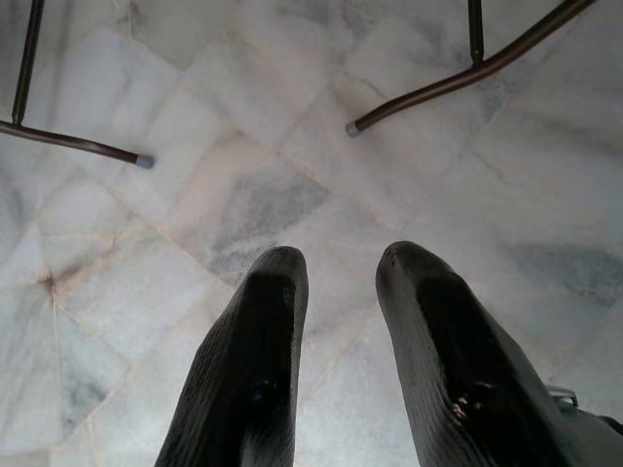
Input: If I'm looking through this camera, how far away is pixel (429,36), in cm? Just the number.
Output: 77.5
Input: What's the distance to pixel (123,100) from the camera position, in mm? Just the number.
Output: 870
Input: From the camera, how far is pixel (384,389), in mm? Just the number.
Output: 650
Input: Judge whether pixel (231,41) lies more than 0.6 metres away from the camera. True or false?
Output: True
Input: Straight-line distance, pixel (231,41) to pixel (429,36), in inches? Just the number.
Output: 16.4
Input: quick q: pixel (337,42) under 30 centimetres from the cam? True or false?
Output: False
